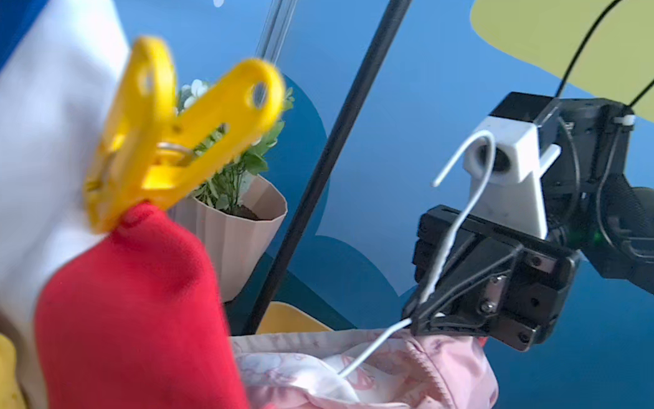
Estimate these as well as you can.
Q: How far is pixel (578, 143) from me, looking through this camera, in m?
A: 0.323 metres
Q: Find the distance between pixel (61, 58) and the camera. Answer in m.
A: 0.079 metres
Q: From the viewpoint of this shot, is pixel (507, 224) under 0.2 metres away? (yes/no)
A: no
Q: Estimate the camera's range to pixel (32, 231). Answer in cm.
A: 7.9 centimetres
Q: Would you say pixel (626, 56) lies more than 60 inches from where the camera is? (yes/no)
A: no
